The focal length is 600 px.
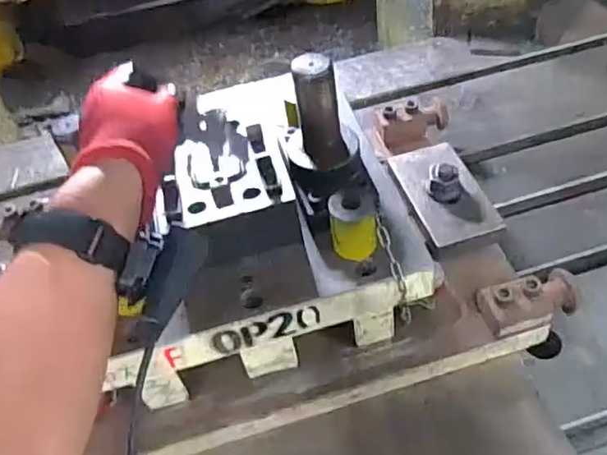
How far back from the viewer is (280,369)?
0.602 meters

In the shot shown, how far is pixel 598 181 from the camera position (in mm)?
779

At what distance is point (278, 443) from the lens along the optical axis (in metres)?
0.594

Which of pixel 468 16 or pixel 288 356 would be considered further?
pixel 468 16

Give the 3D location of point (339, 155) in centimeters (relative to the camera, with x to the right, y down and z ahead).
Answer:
(3.7, -7.3, 60.3)

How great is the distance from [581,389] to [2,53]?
579 mm

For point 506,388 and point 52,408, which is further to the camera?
point 506,388

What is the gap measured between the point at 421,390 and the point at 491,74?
1.965ft

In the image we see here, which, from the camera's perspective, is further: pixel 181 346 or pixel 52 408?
pixel 181 346

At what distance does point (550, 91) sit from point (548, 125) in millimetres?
89

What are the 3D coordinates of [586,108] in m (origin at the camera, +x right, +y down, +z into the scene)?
(0.431, -0.181, 0.897)

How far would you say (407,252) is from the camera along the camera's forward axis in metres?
0.549

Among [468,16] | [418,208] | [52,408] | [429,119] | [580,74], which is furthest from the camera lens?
[468,16]

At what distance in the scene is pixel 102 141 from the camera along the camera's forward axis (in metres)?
0.420

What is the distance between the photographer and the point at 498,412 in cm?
59.1

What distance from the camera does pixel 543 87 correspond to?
945 millimetres

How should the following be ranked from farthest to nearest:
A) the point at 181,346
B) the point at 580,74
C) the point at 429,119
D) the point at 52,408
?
the point at 580,74 → the point at 429,119 → the point at 181,346 → the point at 52,408

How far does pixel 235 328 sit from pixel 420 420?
0.691ft

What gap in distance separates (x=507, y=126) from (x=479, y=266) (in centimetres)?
31.7

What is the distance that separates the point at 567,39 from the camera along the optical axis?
107.9cm

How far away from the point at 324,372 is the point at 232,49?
1.324 m

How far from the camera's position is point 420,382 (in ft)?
1.995

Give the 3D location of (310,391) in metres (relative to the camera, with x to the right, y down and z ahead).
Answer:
(0.007, 0.166, 0.606)
